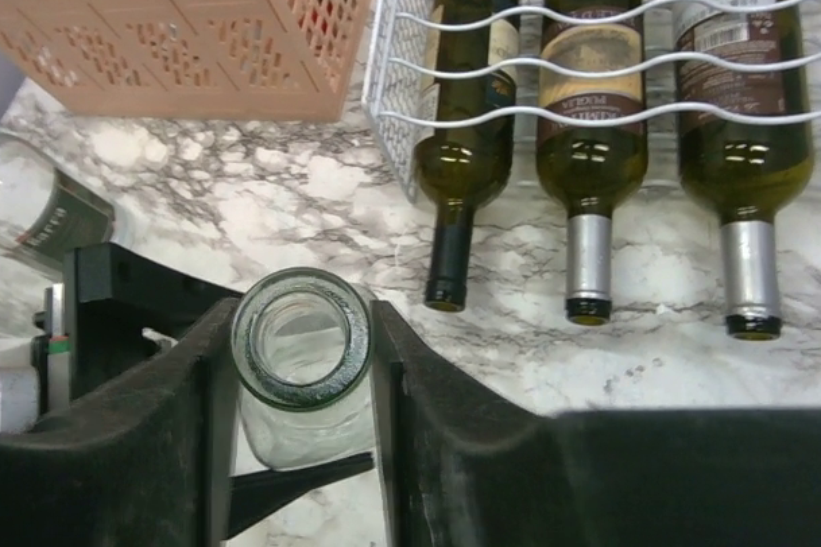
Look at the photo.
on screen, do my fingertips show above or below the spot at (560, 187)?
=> below
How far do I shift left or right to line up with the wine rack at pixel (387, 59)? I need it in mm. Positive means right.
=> 44
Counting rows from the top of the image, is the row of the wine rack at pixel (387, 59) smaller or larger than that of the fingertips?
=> smaller
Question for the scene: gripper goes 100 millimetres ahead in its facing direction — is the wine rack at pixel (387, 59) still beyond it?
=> yep
